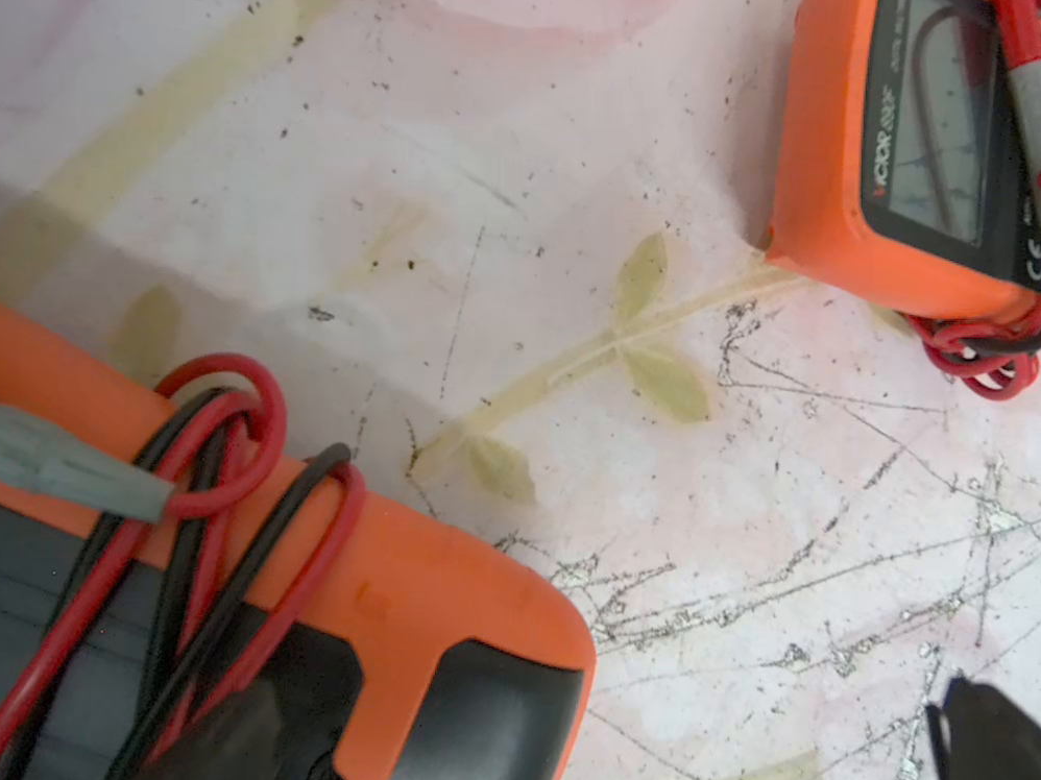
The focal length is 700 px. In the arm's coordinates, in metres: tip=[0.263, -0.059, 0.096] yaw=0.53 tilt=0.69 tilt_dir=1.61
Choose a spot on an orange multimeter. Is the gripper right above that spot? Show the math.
Orange multimeter: pixel (57, 589)
Spot straight below the gripper: (542, 650)
Offset right in the picture ~ -0.076 m
Offset up in the picture ~ 0.015 m
Picture right, in the arm's axes = (cos(yaw), sin(yaw)) = (cos(0.53), sin(0.53)) = (0.863, 0.506)
Picture up, in the arm's axes = (-sin(yaw), cos(yaw)) = (-0.506, 0.863)
Move = offset right * picture right + offset up * picture up = -0.076 * (0.863, 0.506) + 0.015 * (-0.506, 0.863) = (-0.073, -0.026) m
New position = tip + move = (0.263, -0.059) + (-0.073, -0.026) = (0.190, -0.085) m
Distance to move = sqrt((-0.073)**2 + (-0.026)**2) = 0.077 m
Lined up (within 0.02 m)? 0.077 >= 0.02, so no
